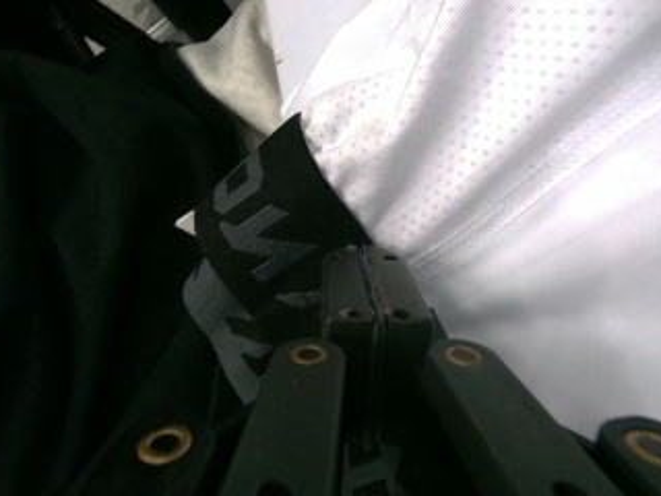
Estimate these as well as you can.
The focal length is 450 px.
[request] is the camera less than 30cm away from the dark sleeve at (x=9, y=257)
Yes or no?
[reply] Yes
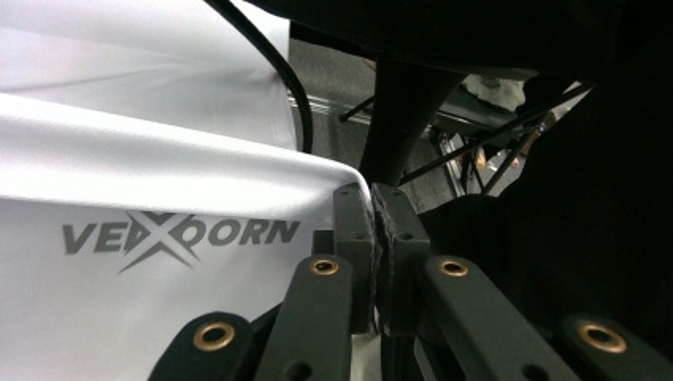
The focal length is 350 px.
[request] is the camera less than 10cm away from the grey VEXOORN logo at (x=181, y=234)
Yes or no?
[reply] No
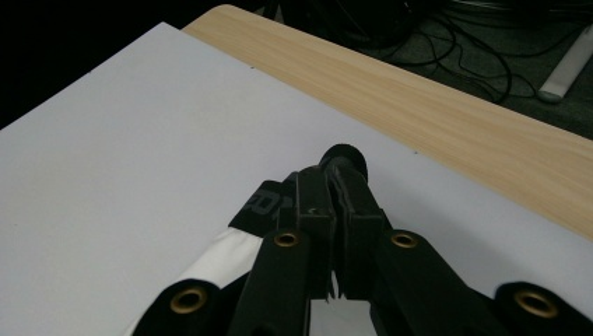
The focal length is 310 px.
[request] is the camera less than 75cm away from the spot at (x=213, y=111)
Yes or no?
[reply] Yes
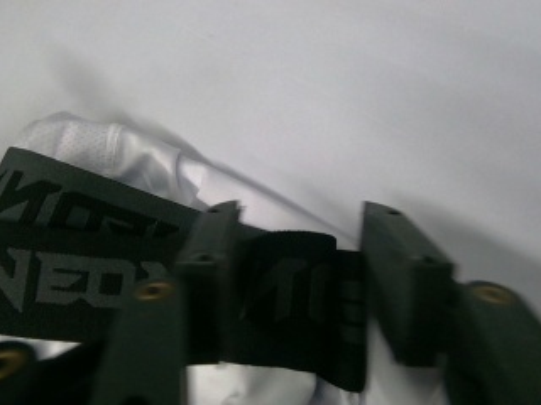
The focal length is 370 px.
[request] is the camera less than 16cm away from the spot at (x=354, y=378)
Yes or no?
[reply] Yes
